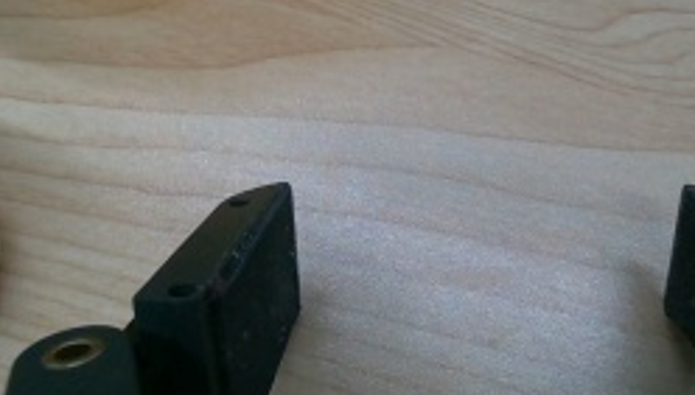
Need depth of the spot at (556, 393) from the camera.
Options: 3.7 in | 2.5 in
3.7 in
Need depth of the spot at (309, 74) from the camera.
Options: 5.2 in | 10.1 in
5.2 in
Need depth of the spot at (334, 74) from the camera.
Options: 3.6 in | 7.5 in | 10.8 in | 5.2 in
5.2 in
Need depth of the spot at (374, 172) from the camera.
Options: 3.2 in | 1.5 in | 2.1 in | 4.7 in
4.7 in
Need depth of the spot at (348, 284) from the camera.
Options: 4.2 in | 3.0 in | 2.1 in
4.2 in
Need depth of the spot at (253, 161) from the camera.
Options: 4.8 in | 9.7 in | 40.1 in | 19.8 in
4.8 in
